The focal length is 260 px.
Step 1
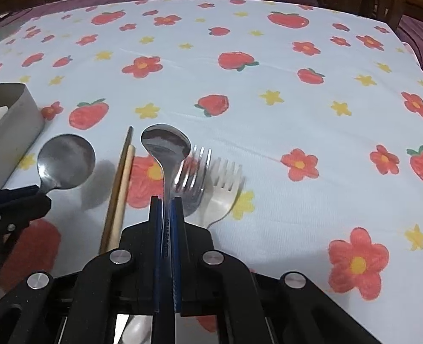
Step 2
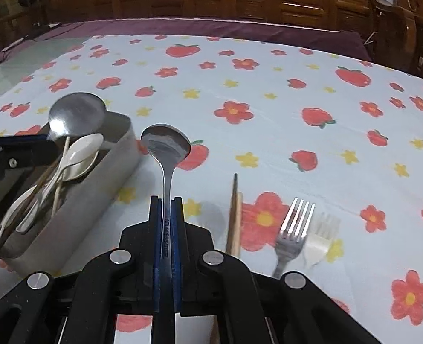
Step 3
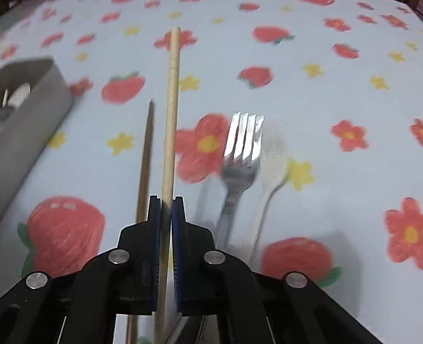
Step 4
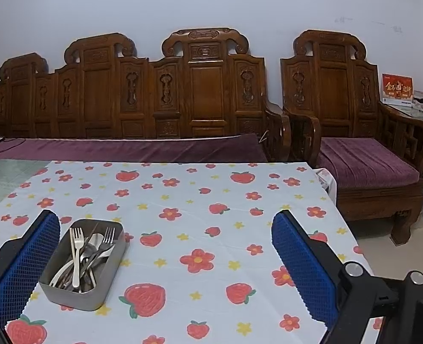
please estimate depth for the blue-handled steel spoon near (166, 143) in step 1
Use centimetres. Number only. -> 15.0
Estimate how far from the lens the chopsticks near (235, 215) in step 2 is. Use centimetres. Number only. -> 25.5
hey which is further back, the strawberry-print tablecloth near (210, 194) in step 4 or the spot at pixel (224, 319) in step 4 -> strawberry-print tablecloth near (210, 194) in step 4
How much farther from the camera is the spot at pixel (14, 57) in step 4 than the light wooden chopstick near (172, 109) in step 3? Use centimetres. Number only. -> 135.4
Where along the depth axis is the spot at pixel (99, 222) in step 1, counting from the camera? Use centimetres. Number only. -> 19.3
